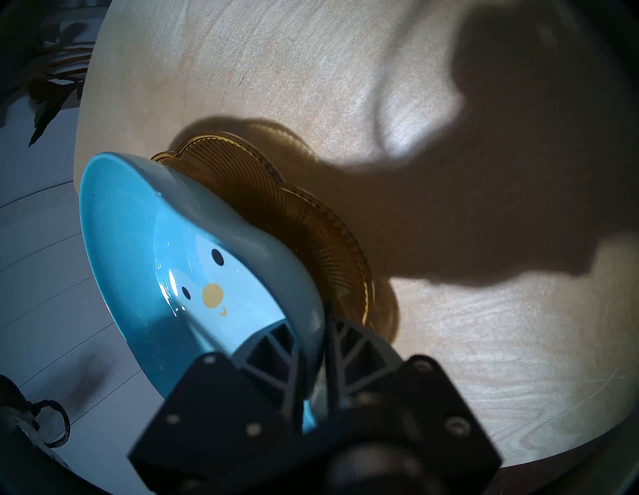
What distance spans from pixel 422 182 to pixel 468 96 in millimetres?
42

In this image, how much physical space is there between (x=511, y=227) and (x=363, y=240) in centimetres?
7.3

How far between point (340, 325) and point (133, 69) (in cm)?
26.9

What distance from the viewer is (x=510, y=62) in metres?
0.075

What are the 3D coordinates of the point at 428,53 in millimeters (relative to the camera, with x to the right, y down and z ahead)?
(47, -83, 89)

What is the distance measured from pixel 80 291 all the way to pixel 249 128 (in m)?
2.233

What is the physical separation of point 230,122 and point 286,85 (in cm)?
4.8

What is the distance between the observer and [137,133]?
20.1cm

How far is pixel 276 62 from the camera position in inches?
4.72

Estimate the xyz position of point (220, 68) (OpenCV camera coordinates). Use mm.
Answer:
(-60, -113, 136)

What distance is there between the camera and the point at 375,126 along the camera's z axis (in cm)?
11.2

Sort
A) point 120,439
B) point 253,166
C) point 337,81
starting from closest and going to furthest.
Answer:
point 337,81
point 253,166
point 120,439

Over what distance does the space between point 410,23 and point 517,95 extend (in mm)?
54

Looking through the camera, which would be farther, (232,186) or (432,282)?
(232,186)

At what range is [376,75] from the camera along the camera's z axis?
0.335 feet

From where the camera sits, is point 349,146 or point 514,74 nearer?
point 514,74

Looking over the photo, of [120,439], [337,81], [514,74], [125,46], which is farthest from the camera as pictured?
[120,439]

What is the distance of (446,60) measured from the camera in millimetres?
87

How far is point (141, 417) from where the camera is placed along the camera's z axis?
1.393 meters

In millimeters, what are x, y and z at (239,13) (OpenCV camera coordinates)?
(-45, -137, 115)

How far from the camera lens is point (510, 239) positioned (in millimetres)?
103

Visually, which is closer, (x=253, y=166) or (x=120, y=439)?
(x=253, y=166)

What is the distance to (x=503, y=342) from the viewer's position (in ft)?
0.399
